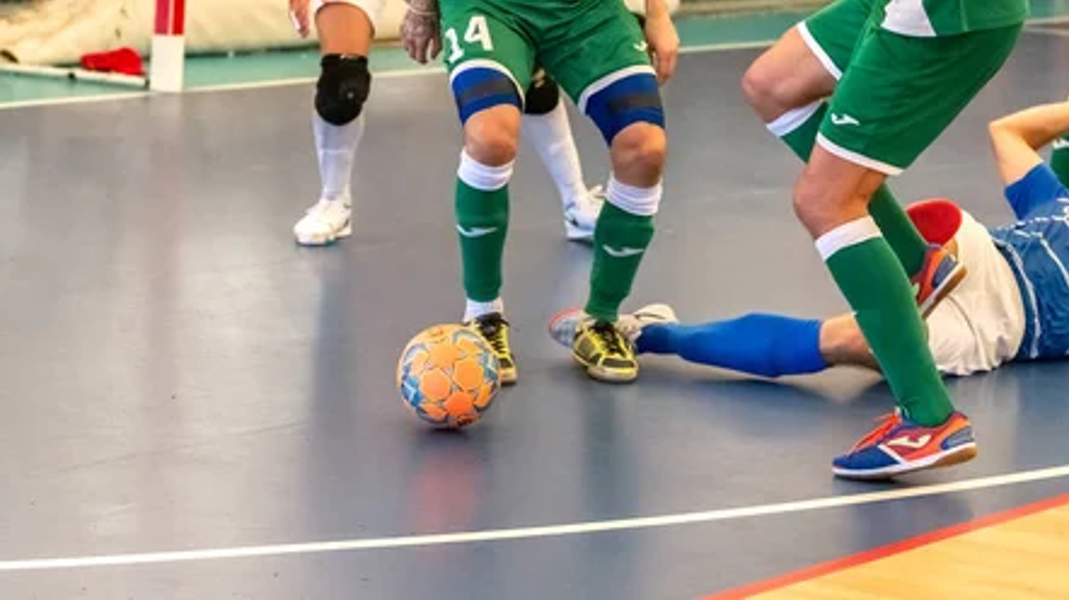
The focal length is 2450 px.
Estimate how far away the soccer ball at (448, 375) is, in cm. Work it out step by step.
Edges: (448, 323), (448, 428)
Physical size ≈ 23.8 cm
Size in the image = 428 − 323 = 105 px
Depth = focal length × physical size ÷ size in the image = 2450 × 23.8 ÷ 105 = 555.3 cm
